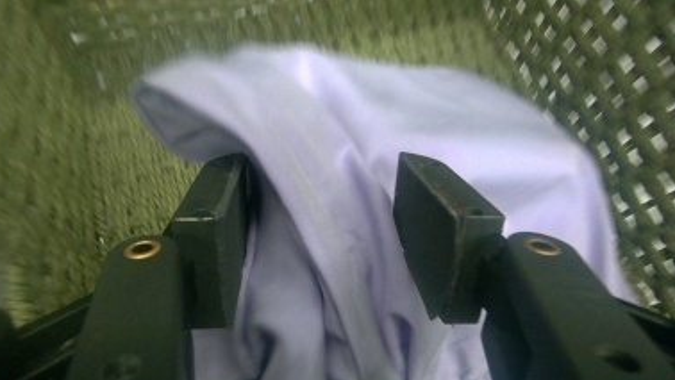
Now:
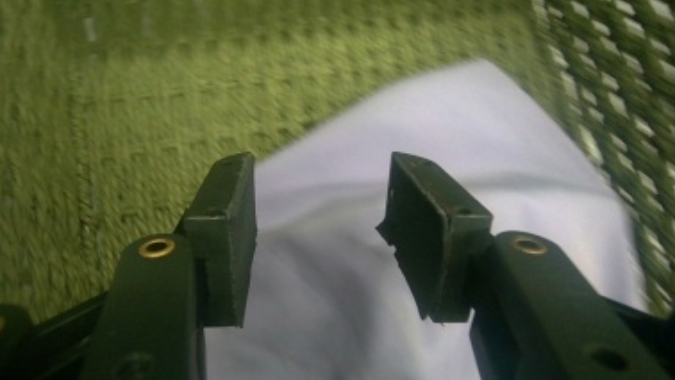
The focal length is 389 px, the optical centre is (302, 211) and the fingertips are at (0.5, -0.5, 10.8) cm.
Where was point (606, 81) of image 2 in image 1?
[555, 67]
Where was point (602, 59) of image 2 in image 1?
[547, 48]
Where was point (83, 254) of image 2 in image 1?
[98, 261]
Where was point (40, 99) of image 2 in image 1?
[58, 134]
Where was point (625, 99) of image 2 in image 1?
[571, 79]
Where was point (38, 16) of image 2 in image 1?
[57, 72]
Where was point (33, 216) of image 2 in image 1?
[52, 222]
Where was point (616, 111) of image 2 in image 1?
[567, 90]
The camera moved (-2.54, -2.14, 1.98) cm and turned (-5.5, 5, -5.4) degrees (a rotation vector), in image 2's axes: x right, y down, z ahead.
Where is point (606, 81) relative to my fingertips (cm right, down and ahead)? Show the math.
Same point in image 1: (555, 67)
Lens distortion: small
With the camera's turn undone = (555, 67) rotated by (5.5, -5, 5.4) degrees = (531, 55)
Shift in x = 531 - 606 = -75 px
Pixels from centre = 531 - 302 = 229 px
Depth = (focal length × move right - pixels from centre × move ahead) / shift = (389 × (-2.54) - 229 × 1.98) / (-75) = (-988.06 - 453.42) / (-75) = -1441.48 / (-75) = 19.2 cm
Right of the camera ≈ 15.2 cm
Down from the camera ≈ -6.5 cm
From the fingertips = (right, down, depth) - fingertips = (15.2, -6.5, 19.2) - (0.5, -0.5, 10.8) = (14.7, -6.0, 8.4) cm
Between the fingers? no
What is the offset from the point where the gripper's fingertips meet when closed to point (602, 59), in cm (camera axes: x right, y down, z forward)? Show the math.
Same point in image 1: (547, 48)
Lens distortion: small
With the camera's turn undone = (547, 48) rotated by (5.5, -5, 5.4) degrees = (526, 35)
Shift in x = 526 - 602 = -76 px
Pixels from centre = 526 - 302 = 224 px
Depth = (focal length × move right - pixels from centre × move ahead) / shift = (389 × (-2.54) - 224 × 1.98) / (-76) = (-988.06 - 443.52) / (-76) = -1431.58 / (-76) = 18.8 cm
Right of the camera ≈ 14.7 cm
Down from the camera ≈ -7.4 cm
From the fingertips = (right, down, depth) - fingertips = (14.7, -7.4, 18.8) - (0.5, -0.5, 10.8) = (14.2, -6.9, 8.0) cm
Between the fingers? no
